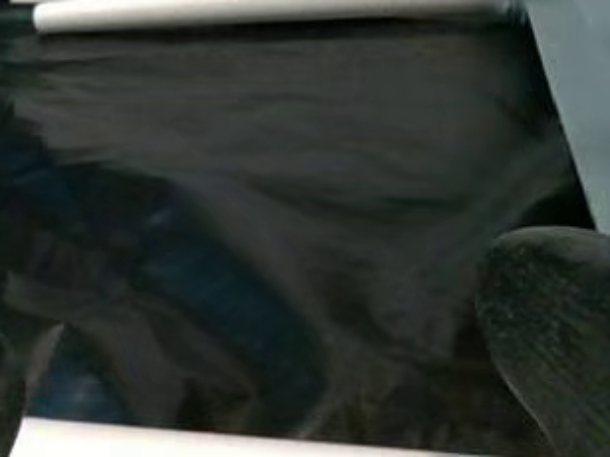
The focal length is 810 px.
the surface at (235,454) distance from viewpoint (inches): 6.4
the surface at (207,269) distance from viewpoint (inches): 11.5
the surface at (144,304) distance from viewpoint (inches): 10.9
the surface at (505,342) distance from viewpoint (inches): 4.1
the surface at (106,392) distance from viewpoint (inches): 9.1
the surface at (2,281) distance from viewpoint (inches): 11.3
